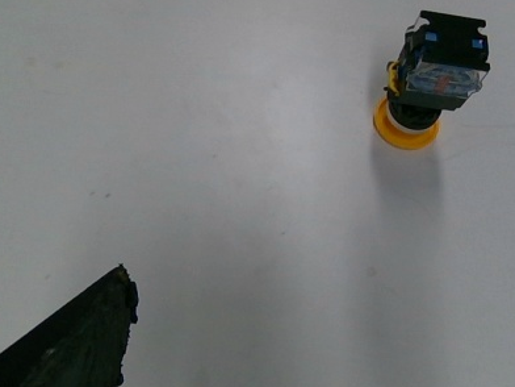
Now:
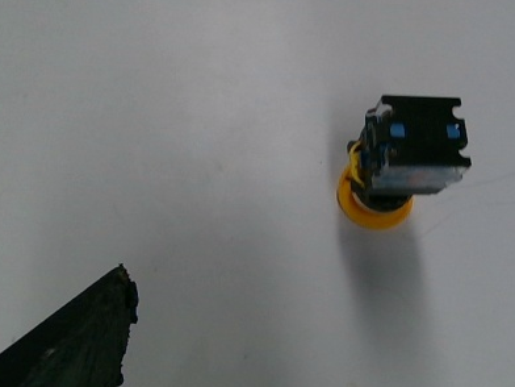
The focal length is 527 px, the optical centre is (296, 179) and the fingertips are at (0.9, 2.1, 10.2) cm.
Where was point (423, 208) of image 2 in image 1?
[448, 138]
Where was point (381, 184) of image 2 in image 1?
[413, 87]
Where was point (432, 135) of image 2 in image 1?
[459, 43]
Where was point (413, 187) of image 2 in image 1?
[440, 94]
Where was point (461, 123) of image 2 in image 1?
[484, 38]
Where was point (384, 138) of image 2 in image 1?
[419, 43]
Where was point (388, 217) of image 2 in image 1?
[416, 138]
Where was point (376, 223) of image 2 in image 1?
[405, 143]
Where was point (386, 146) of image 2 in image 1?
[421, 50]
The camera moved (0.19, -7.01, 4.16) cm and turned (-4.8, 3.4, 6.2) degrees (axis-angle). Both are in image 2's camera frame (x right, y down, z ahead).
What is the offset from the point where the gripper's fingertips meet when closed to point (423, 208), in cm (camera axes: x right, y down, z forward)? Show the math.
Same point in image 1: (448, 138)
Lens distortion: small
Corrected for the turn = (448, 138) rotated by (4.8, -3.4, -6.2) degrees = (409, 80)
Disparity in y = 80 - 208 = -128 px
Pixels from centre = 80 - 179 = -99 px
Depth = (focal length × move down - pixels from centre × move ahead) / disparity = (527 × (-7.01) - (-99) × 4.16) / (-128) = (-3694.27 - (-411.84)) / (-128) = -3282.43 / (-128) = 25.6 cm
Right of the camera = (x - centre x) × depth / focal length = (423 - 296) × 25.6 / 527 = 6.2 cm
Down from the camera = (y - centre y) × depth / focal length = (208 - 179) × 25.6 / 527 = 1.4 cm
From the fingertips = (right, down, depth) - fingertips = (6.2, 1.4, 25.6) - (0.9, 2.1, 10.2) = (5.3, -0.7, 15.4) cm
Between the fingers? no
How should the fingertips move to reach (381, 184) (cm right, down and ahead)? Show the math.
Same point in image 1: (413, 87)
Lens distortion: small
Corrected for the turn = (413, 87) rotated by (4.8, -3.4, -6.2) degrees = (369, 31)
Disparity in y = 31 - 184 = -153 px
Pixels from centre = 31 - 179 = -148 px
Depth = (focal length × move down - pixels from centre × move ahead) / disparity = (527 × (-7.01) - (-148) × 4.16) / (-153) = (-3694.27 - (-615.68)) / (-153) = -3078.59 / (-153) = 20.1 cm
Right of the camera = (x - centre x) × depth / focal length = (381 - 296) × 20.1 / 527 = 3.2 cm
Down from the camera = (y - centre y) × depth / focal length = (184 - 179) × 20.1 / 527 = 0.2 cm
From the fingertips = (right, down, depth) - fingertips = (3.2, 0.2, 20.1) - (0.9, 2.1, 10.2) = (2.3, -1.9, 9.9) cm
Between the fingers? no
